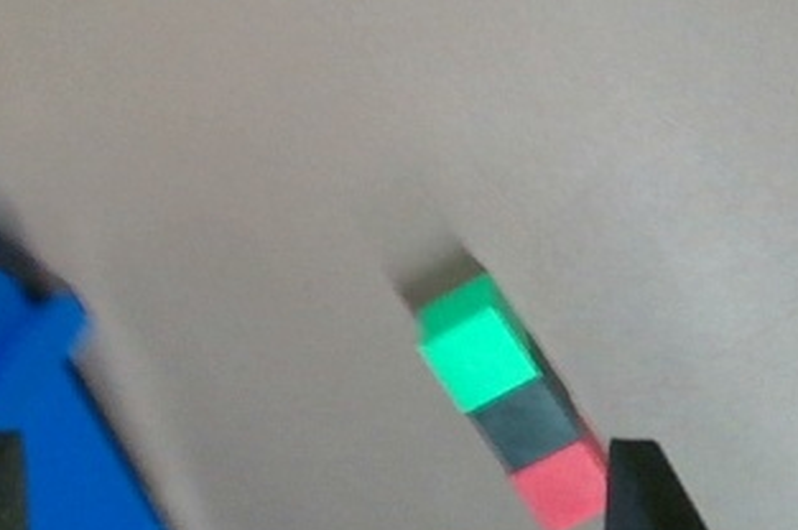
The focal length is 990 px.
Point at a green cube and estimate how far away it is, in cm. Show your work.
Pixel: (470, 337)
Opposite edges: (446, 293), (502, 393)
Span in pixels = √((502 - 446)² + (393 - 293)²) = 115 px
Actual span ≈ 4.5 cm
Depth = focal length · actual span / span in pixels = 990 · 4.5 / 115 = 38.7 cm
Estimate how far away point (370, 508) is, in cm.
43.0
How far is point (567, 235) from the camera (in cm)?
39.6
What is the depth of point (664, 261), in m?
0.396
